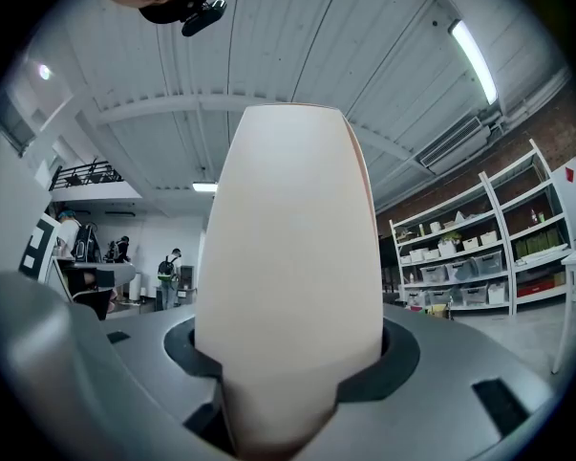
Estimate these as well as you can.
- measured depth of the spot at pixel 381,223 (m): 3.80
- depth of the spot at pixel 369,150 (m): 2.07
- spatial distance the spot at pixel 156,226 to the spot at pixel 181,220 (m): 0.80
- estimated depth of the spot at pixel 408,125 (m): 1.47
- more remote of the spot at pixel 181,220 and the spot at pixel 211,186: spot at pixel 181,220
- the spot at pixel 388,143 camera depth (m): 1.79
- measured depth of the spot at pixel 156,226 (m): 3.38
